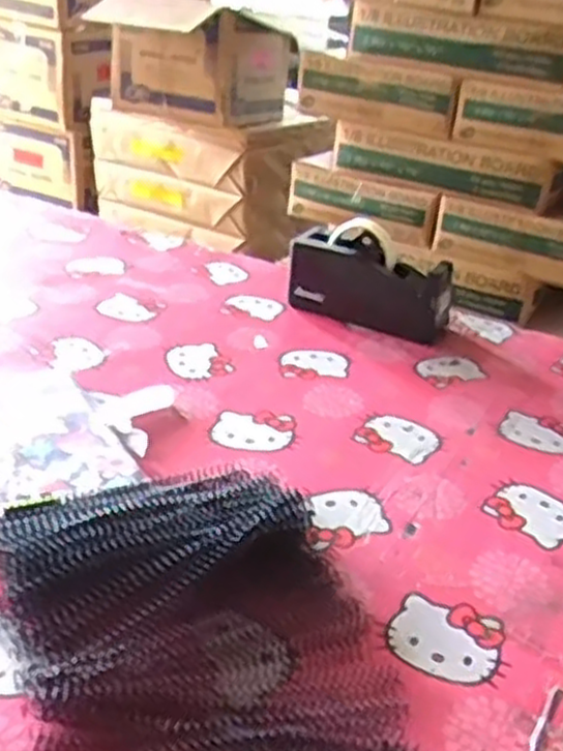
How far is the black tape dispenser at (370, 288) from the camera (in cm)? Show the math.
Endpoints: (289, 252), (452, 298)
Actual size ≈ 21.4 cm
Size in pixels = √((452 − 289)² + (298 − 252)²) = 169 px
Focal length ≈ 800 px
Distance from the camera = focal length × actual size ÷ size in pixels = 800 × 21.4 ÷ 169 = 101.3 cm
